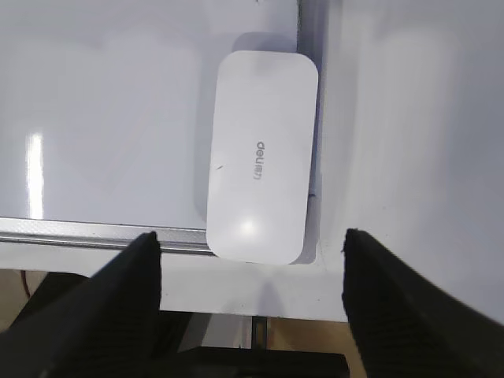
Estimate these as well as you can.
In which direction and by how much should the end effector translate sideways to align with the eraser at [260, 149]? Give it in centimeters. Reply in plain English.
The lateral move that lines the hand up with the eraser at [260, 149] is 0.8 cm to the right.
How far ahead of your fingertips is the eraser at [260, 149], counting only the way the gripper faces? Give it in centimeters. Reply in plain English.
Projected onto the approach axis, the distance from the fingertips to the eraser at [260, 149] comes to 11.8 cm.
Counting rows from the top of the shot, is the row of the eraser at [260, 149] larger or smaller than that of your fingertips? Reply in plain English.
The row number is smaller for the eraser at [260, 149].
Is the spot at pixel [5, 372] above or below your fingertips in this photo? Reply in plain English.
The spot at pixel [5, 372] appears below the fingertips in the photo.
